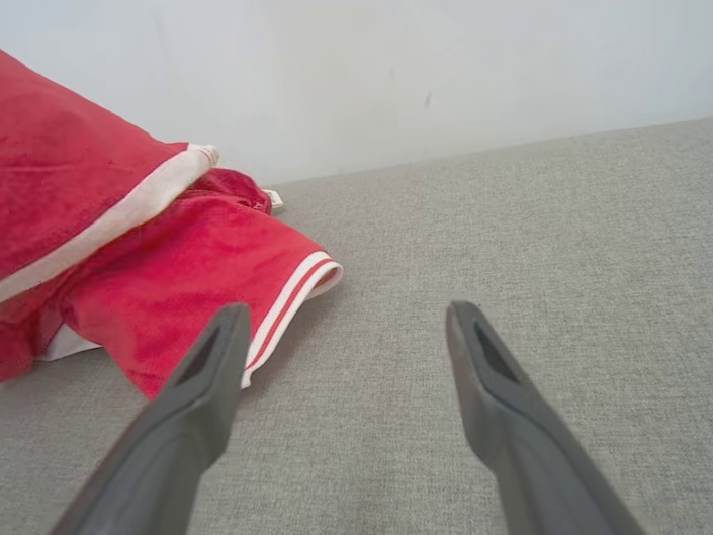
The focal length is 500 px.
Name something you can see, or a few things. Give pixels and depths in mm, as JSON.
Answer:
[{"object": "sleeve", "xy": [203, 277], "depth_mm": 241}]

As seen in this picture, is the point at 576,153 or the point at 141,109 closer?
the point at 576,153

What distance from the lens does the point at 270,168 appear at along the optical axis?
581mm

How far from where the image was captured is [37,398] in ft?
0.850

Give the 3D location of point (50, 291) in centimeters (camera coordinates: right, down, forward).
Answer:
(-14.4, 1.1, 23.4)

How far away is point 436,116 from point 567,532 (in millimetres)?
488

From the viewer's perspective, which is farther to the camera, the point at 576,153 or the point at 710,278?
the point at 576,153

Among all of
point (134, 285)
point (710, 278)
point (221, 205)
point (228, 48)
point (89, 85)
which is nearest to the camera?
point (710, 278)

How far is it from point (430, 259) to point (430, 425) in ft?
0.331

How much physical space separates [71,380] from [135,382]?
54 mm

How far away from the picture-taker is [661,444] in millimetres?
160

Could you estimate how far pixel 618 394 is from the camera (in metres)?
0.176

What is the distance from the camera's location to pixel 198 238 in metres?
0.261

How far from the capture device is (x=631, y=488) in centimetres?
15.2

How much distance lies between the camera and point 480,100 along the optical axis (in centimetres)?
49.1

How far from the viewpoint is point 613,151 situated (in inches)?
12.65

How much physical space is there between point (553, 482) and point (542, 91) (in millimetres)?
478

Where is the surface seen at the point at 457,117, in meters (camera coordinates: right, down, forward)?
(0.104, -0.153, 0.505)
